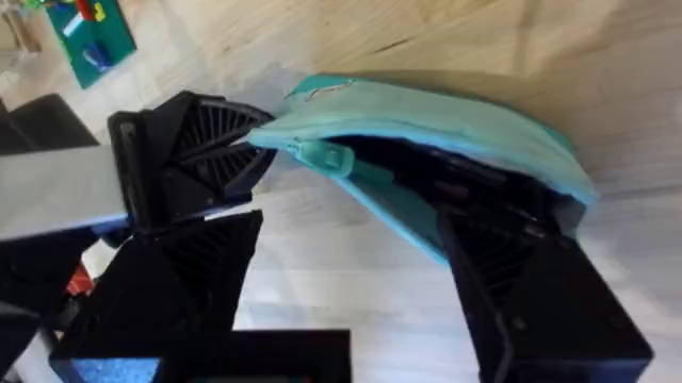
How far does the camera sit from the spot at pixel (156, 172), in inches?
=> About 11.7 in.
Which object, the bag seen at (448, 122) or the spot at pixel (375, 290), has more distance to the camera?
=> The spot at pixel (375, 290).
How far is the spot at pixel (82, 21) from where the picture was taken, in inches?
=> About 19.3 in.
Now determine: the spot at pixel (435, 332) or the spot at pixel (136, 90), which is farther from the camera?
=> The spot at pixel (136, 90).
